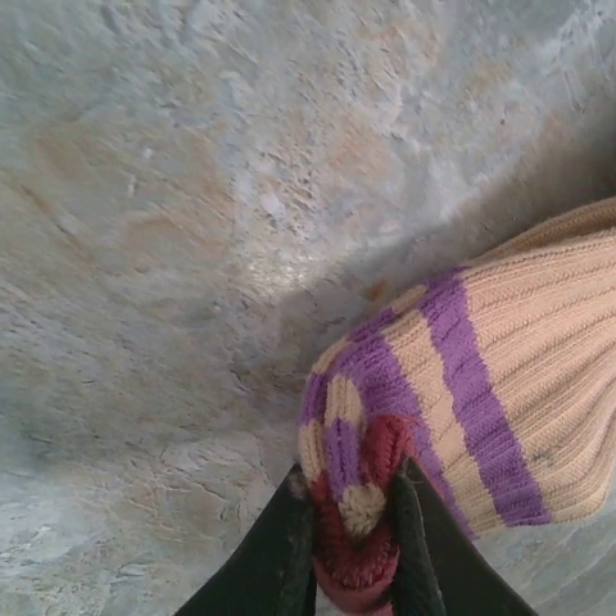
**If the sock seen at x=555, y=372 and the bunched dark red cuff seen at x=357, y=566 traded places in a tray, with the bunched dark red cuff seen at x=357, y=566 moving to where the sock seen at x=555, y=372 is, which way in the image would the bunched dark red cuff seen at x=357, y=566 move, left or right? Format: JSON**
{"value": "right"}

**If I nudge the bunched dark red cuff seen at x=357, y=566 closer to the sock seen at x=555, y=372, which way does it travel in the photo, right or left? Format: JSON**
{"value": "right"}

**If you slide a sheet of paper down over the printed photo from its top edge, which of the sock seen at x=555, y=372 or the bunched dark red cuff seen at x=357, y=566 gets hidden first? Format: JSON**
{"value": "the sock"}

